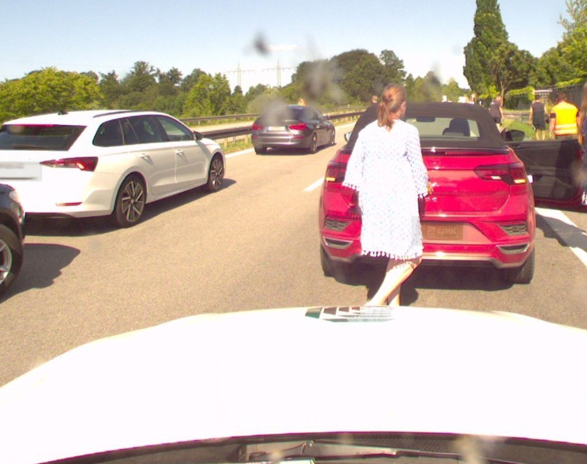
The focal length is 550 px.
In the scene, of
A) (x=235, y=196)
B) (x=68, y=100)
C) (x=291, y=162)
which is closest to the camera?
(x=235, y=196)

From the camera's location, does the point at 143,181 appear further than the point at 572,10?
No

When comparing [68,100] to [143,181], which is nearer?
[143,181]

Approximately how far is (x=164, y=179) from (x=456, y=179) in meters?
4.96

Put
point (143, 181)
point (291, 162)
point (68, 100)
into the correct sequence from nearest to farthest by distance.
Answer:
point (143, 181)
point (291, 162)
point (68, 100)

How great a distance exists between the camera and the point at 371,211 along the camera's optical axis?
3.68 metres

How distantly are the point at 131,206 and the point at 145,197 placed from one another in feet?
0.81

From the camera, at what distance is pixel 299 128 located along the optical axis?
15508mm

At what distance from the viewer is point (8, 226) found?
472 cm

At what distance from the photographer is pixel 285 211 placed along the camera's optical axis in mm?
7896

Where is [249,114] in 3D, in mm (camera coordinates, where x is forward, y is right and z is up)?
(57143, -4602, 12258)

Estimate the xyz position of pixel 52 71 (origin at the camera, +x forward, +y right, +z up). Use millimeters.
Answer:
(42146, -18501, 12217)

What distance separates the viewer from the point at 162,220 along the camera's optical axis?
7.68 meters

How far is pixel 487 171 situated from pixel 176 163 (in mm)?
5297

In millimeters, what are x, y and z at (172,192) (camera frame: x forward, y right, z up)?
(8287, -1745, 610)

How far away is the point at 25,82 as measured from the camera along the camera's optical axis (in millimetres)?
41675

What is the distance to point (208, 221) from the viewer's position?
7.30 m

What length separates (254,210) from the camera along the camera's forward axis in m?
7.98

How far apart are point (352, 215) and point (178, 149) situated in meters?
4.66

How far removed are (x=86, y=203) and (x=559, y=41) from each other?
162ft

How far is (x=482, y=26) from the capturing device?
179 ft

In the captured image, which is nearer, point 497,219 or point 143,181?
point 497,219

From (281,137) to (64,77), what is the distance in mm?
34845
